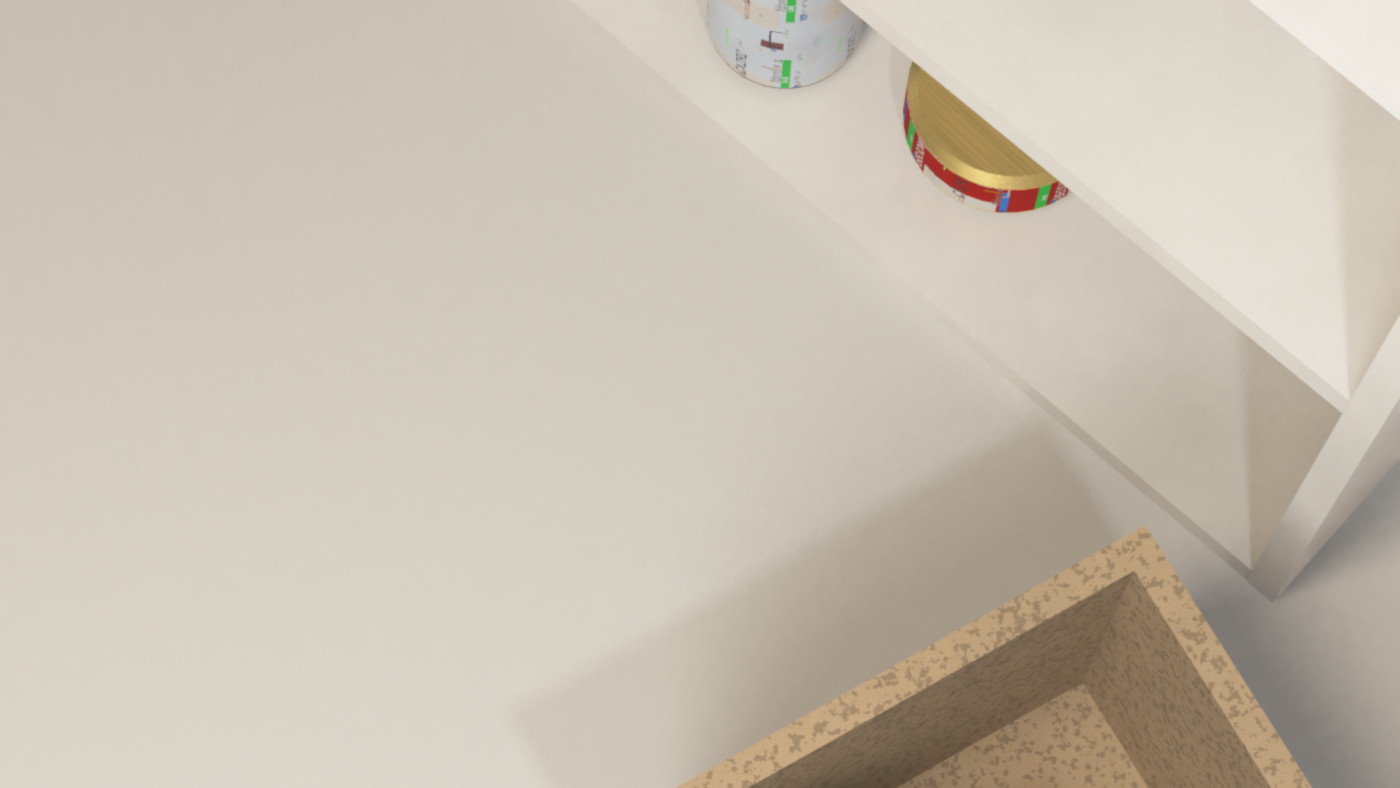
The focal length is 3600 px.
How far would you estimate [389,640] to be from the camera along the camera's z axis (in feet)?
4.744

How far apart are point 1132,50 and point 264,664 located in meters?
0.433

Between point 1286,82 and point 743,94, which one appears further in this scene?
point 743,94

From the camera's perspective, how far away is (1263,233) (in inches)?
49.48

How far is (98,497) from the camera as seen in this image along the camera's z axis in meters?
1.464

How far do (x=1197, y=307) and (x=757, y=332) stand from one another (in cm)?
18.1

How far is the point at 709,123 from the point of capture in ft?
4.958

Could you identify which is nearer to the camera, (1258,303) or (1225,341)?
(1258,303)

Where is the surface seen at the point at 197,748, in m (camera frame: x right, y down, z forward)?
(-0.200, 0.141, 1.431)

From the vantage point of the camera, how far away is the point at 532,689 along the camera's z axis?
4.725ft

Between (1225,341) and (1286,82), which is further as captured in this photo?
(1225,341)

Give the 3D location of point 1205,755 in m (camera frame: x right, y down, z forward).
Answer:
(0.185, 0.132, 1.319)

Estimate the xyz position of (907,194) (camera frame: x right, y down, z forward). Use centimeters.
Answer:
(8.6, -8.3, 149.4)

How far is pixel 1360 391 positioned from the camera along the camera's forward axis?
4.013 feet

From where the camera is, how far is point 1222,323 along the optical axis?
147.7 cm

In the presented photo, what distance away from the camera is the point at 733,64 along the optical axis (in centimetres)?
150.1

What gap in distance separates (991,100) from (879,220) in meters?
0.223

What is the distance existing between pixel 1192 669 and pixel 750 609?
0.768 ft

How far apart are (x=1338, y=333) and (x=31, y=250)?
0.560m

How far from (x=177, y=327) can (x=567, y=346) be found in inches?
6.35

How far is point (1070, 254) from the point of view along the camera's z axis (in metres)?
1.486
